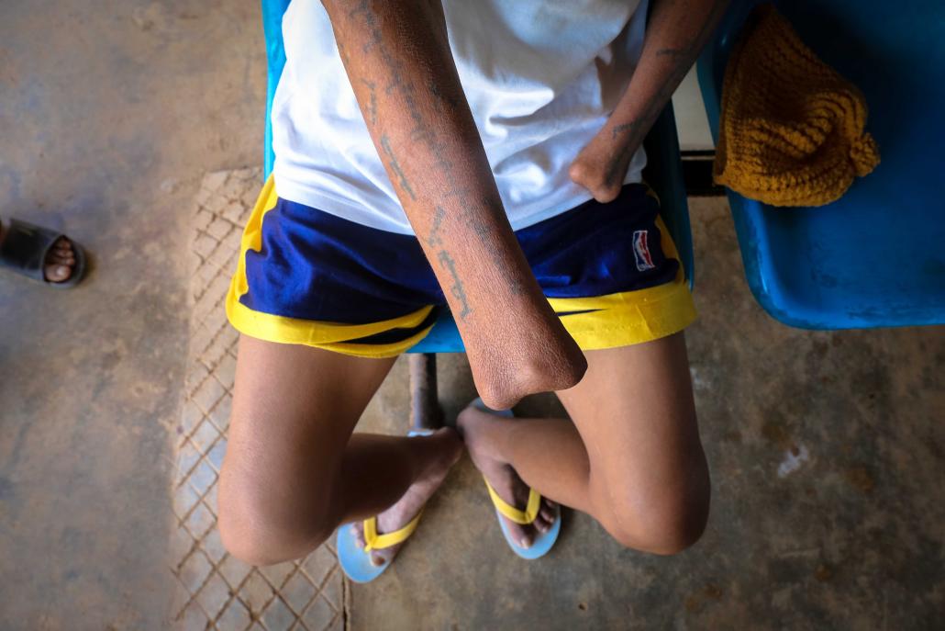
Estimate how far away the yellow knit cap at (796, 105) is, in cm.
79.5
